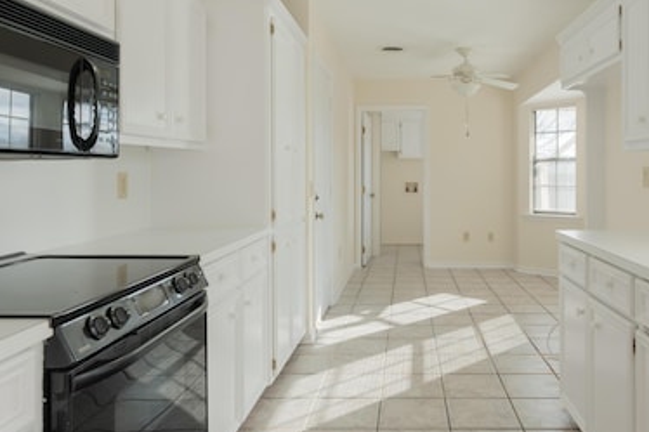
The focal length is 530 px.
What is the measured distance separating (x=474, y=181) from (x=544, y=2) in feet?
10.6

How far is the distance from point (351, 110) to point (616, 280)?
16.3 feet

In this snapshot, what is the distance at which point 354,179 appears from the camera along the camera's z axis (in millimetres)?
6523

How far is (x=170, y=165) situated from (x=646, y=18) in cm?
242

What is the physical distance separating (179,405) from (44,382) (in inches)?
25.9

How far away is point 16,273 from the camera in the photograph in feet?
5.79

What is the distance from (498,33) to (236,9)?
105 inches

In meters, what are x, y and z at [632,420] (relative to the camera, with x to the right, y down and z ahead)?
(1.06, 0.70, 1.72)

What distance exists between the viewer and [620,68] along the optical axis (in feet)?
8.05

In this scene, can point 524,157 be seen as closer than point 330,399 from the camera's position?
No

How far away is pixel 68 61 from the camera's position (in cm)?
171

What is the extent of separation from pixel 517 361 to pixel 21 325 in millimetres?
2959

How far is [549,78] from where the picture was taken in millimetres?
5004

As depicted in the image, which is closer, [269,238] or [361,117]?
[269,238]

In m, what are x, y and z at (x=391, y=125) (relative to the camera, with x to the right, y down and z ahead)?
(1.15, -1.53, 8.78)

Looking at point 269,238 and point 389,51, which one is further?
point 389,51

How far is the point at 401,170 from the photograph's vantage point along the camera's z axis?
938 cm

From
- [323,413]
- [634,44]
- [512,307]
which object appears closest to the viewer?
[634,44]

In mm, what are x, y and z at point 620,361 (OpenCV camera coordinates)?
(1063, 524, 1792)

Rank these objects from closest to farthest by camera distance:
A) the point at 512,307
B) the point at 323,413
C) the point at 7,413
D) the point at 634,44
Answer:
the point at 7,413 → the point at 634,44 → the point at 323,413 → the point at 512,307

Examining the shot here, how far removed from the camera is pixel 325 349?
3819 mm

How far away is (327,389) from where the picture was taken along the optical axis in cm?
312

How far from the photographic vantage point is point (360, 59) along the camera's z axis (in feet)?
18.7
